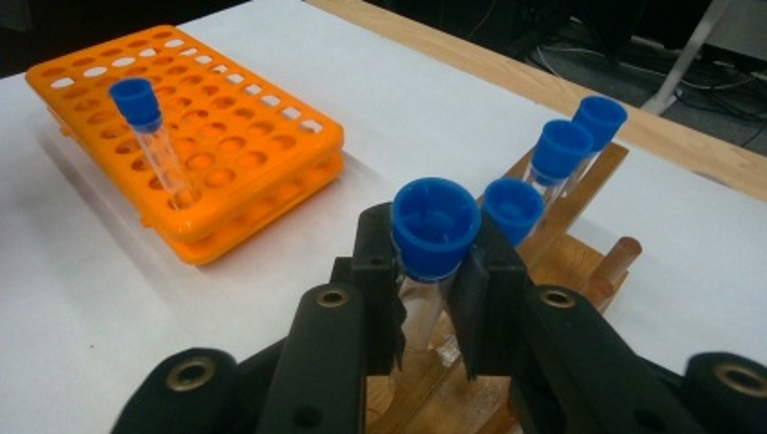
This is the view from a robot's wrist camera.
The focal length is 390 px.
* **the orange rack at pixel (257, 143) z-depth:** 24.6 centimeters.
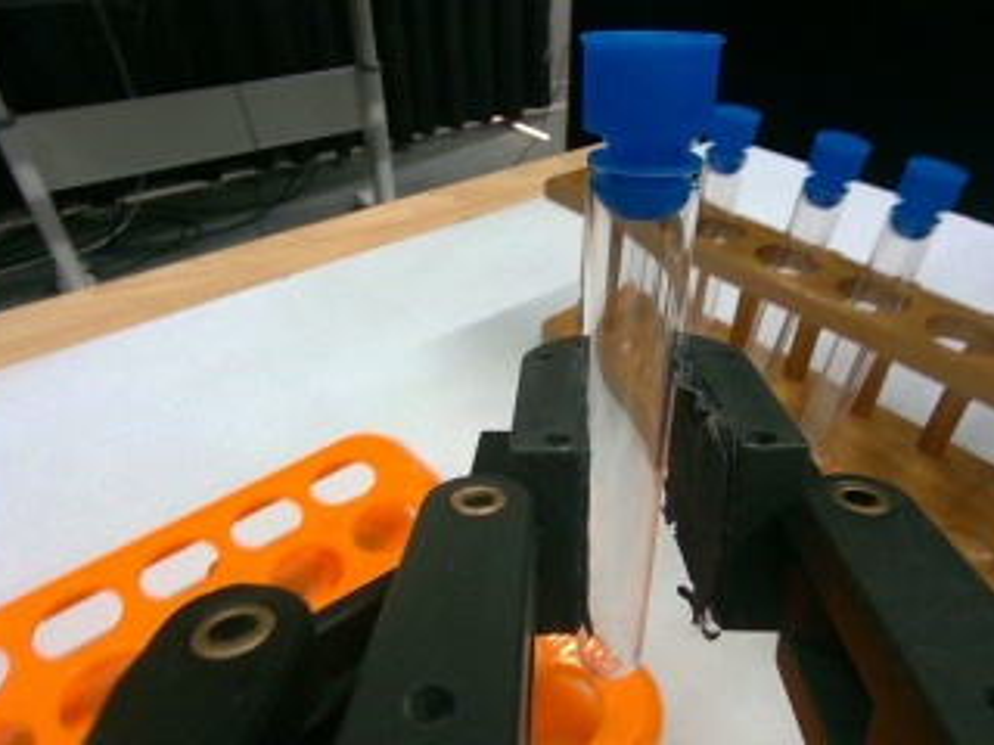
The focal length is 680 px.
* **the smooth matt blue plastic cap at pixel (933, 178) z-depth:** 18.6 centimeters.
